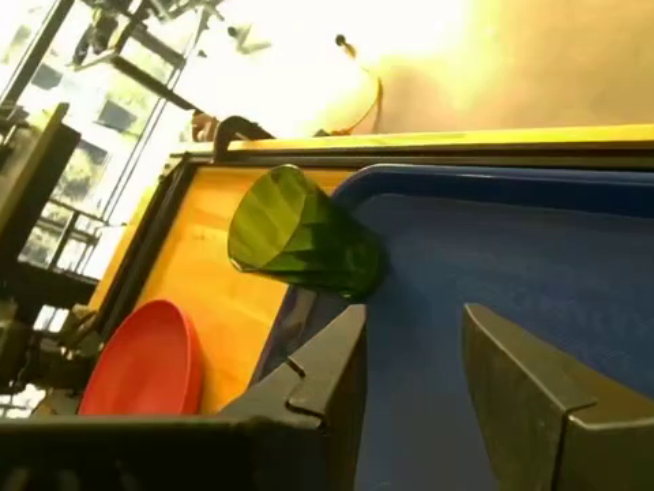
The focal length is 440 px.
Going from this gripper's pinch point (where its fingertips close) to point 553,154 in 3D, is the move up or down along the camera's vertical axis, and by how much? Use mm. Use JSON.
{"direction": "up", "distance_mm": 86}

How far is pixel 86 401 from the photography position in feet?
2.043

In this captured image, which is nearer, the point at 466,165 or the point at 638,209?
the point at 638,209

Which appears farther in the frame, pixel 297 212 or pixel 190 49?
pixel 190 49

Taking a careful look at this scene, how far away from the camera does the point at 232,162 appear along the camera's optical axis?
2.182 feet

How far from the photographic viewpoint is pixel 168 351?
597mm

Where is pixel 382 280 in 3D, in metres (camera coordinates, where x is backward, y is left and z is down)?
(-0.395, -0.051, 0.031)

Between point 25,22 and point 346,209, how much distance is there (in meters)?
3.542

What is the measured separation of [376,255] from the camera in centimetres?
39.5

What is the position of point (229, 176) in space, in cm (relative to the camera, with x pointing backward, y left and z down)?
(-67.5, 14.1, -10.2)

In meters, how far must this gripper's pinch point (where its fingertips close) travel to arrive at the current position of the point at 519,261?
0.234

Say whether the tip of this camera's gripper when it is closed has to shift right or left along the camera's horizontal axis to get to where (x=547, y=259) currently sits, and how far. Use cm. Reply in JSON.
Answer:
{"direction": "right", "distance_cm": 13.2}

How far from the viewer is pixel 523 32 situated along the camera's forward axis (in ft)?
4.913

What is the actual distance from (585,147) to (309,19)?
273.3 cm

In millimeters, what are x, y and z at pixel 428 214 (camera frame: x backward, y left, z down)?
(-385, -91, -27)

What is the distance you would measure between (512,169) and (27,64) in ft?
12.050

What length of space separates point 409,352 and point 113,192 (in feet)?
11.370

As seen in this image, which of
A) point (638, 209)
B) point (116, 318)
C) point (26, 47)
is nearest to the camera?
point (638, 209)

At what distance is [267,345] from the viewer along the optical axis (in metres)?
0.441

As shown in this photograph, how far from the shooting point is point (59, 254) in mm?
3134

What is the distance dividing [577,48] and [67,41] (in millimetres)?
3216

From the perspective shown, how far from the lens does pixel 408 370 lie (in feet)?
1.120

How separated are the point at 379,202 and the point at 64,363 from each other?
538 mm

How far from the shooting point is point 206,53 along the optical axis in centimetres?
356.1

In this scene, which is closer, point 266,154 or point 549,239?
point 549,239

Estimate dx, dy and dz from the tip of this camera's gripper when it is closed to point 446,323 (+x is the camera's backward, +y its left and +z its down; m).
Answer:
(-0.226, -0.069, 0.042)

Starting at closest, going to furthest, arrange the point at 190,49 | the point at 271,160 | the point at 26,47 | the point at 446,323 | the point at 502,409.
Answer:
the point at 502,409
the point at 446,323
the point at 271,160
the point at 26,47
the point at 190,49
